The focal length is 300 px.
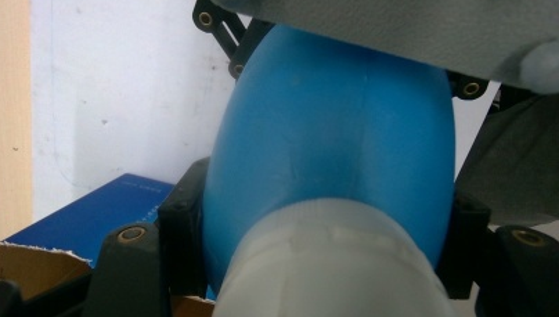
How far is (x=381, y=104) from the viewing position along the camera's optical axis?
0.07 meters

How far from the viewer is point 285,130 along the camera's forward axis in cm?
6.7

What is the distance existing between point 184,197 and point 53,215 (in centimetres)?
25.3

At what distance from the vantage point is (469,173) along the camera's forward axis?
0.42 meters

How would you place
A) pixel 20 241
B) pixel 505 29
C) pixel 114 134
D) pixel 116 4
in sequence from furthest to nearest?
pixel 114 134
pixel 116 4
pixel 20 241
pixel 505 29

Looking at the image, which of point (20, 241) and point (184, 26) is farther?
point (184, 26)

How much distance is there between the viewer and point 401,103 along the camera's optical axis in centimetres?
6.6

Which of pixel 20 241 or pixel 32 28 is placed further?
pixel 32 28

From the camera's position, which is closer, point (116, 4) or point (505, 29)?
point (505, 29)

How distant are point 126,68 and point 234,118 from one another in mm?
317

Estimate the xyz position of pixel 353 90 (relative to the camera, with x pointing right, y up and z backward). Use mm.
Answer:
(16, 15, -66)

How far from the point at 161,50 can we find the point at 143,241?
0.31 metres

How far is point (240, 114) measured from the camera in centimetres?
7.2

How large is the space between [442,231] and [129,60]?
352 mm

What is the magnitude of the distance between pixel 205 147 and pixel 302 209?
308 millimetres

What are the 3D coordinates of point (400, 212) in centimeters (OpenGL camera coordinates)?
(2.6, -1.2, -6.5)

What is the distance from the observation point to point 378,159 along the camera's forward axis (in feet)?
0.21

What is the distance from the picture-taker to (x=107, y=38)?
0.32 metres

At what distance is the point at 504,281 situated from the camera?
6.2 cm

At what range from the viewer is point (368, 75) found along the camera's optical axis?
66 mm

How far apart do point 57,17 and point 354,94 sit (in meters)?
0.39

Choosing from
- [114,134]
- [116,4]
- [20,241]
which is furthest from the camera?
[114,134]

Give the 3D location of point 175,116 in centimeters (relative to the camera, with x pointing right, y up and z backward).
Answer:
(-12.1, 4.8, -34.5)
